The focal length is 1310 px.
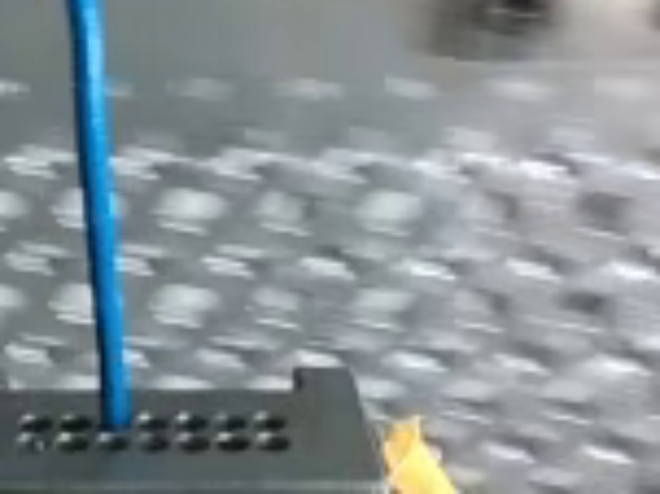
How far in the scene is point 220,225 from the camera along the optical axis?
0.851 ft

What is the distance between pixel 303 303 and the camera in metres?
0.266

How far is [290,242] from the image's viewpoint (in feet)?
0.860

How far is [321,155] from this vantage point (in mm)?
257

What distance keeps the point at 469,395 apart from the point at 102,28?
0.346 feet

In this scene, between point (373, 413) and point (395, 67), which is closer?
point (395, 67)

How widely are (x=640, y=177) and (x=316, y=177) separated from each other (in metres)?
0.062

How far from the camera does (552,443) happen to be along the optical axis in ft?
0.924

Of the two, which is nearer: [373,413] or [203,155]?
[203,155]

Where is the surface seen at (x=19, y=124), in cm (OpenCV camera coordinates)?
(-5.9, -2.4, 24.9)

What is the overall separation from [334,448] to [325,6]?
5.60 inches

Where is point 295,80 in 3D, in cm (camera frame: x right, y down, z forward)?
(-0.7, -3.2, 25.2)

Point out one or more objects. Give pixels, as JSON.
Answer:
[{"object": "cable", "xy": [80, 72]}]

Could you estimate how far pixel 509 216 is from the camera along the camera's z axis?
265 mm

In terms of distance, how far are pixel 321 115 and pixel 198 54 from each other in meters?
0.026

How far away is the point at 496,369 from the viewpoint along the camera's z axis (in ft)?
0.903

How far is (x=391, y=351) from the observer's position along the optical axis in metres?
0.271
